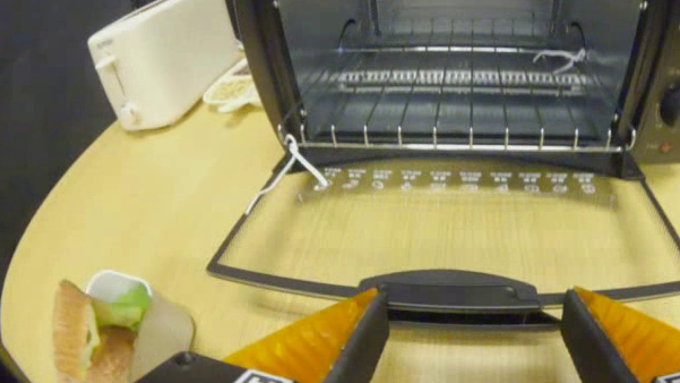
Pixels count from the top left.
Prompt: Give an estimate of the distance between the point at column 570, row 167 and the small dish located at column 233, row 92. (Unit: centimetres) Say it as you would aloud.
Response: thirty-nine centimetres

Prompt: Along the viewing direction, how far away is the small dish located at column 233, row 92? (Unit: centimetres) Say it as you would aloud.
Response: forty-five centimetres

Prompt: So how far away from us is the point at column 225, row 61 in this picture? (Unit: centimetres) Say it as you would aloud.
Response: fifty-one centimetres

